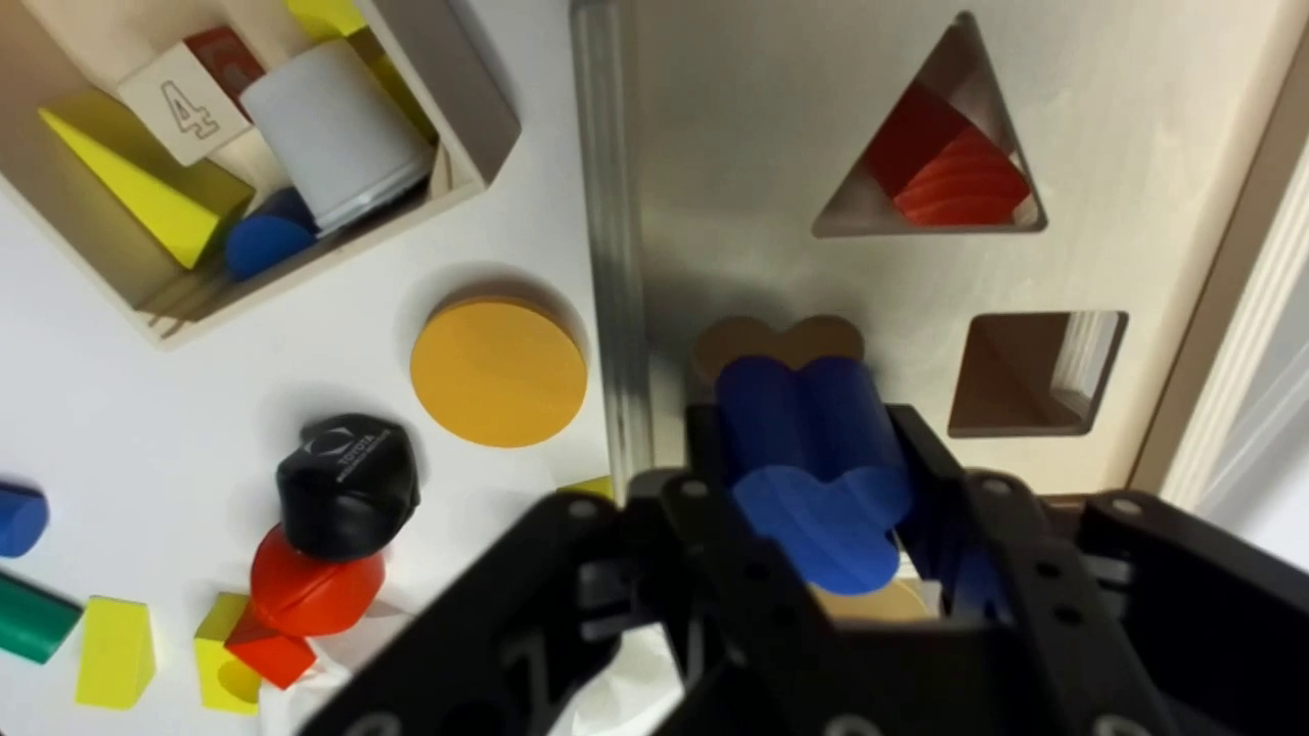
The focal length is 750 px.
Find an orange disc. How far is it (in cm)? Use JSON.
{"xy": [497, 369], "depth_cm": 30.2}
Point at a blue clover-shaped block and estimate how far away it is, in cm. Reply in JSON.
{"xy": [815, 458], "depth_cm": 14.2}
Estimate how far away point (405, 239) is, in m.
0.290
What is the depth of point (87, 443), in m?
0.344
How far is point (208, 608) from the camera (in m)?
0.408
